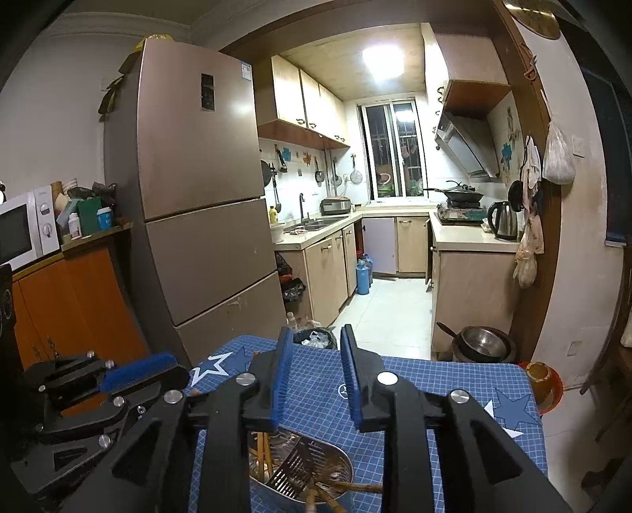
depth to the slotted metal spatula at pixel (296, 465) (inches):
9
lens-to-point (463, 123) distance (inches):
51
spatial distance point (228, 122) to the slotted metal spatula at pixel (296, 465) (inches):
41
